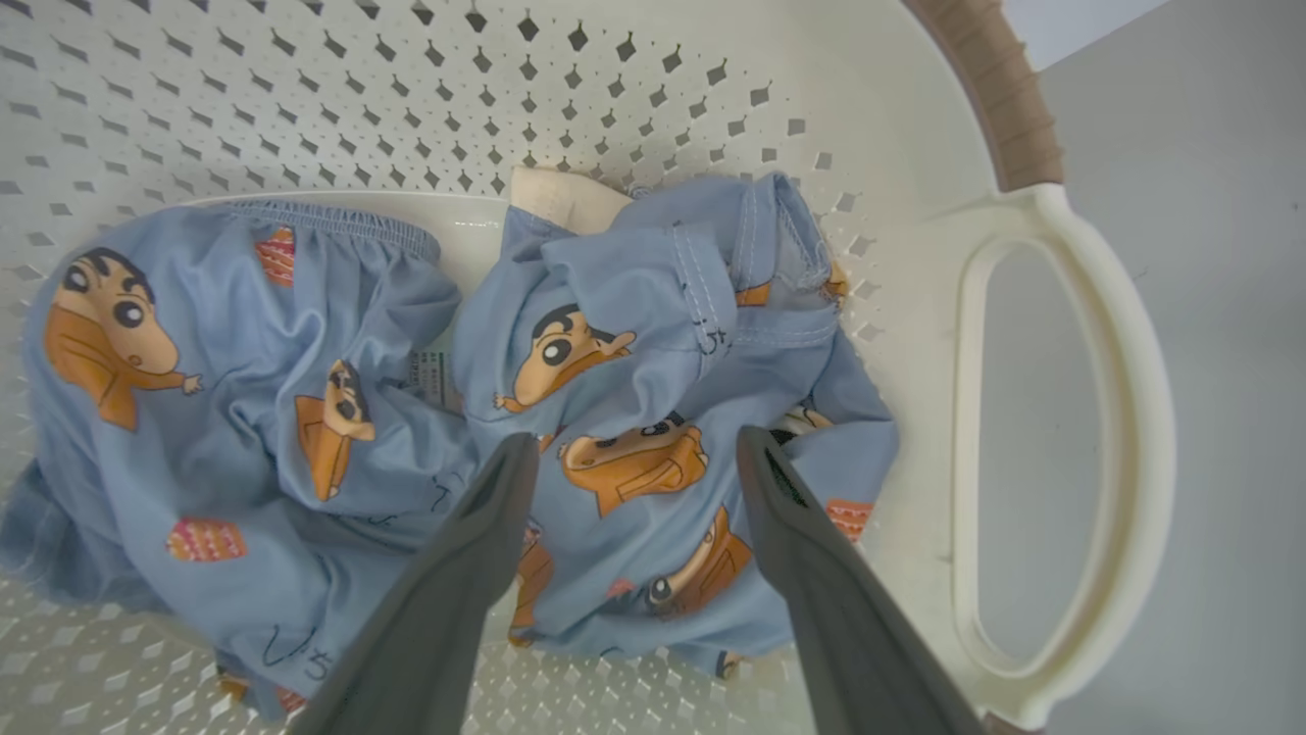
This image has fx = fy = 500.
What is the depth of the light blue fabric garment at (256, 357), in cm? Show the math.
Actual span ≈ 13.3 cm
Edges: (213, 643), (280, 200)
Apparent span = √((280 - 213)² + (643 - 200)²) = 448 px
Distance = focal length · actual span / apparent span = 500 · 13.3 / 448 = 14.8 cm
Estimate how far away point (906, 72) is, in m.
0.104
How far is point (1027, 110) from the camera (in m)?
0.094
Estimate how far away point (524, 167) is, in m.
0.174
